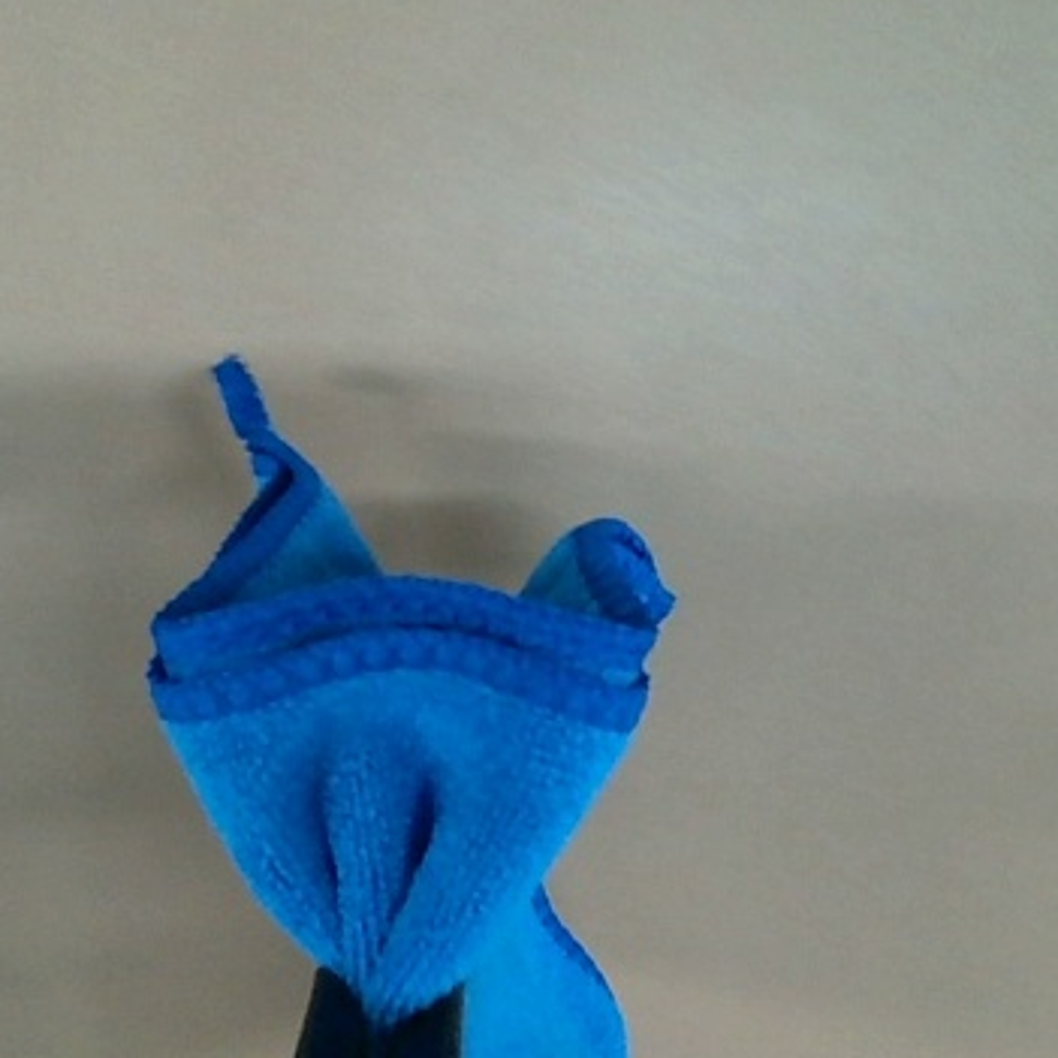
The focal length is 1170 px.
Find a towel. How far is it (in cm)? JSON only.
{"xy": [402, 743], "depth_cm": 14.8}
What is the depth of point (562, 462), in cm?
29.5
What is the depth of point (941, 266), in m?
0.282
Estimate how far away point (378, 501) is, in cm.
29.6
